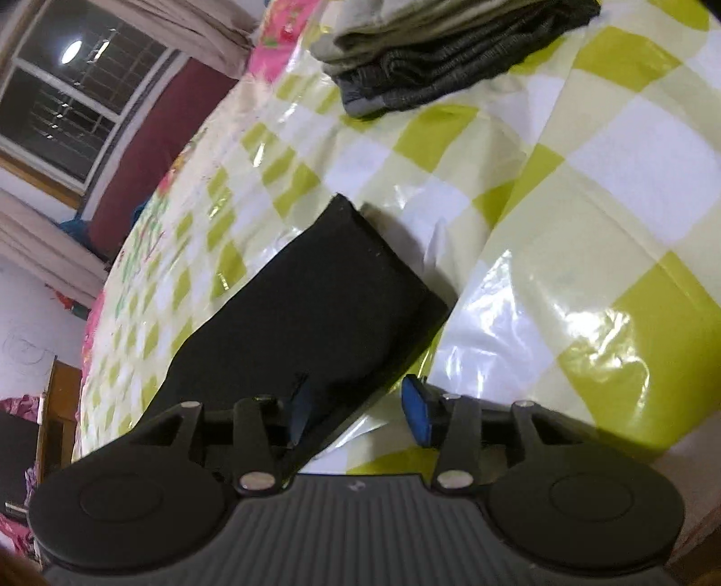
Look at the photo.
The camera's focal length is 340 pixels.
Operator: Could you estimate how far the point at (248, 175) is from the camera? Reply in plain English.
Robot: Approximately 42.1 cm.
Operator: Could you estimate how far the point at (77, 278) is from the camera? Reply in plain English.
Robot: Approximately 183.9 cm.
Operator: Could you estimate how far the point at (240, 377) is from the camera? Reply in plain English.
Robot: Approximately 19.2 cm.
Operator: Could you estimate how far the point at (301, 151) is from the camera? Reply in plain English.
Robot: Approximately 32.3 cm.
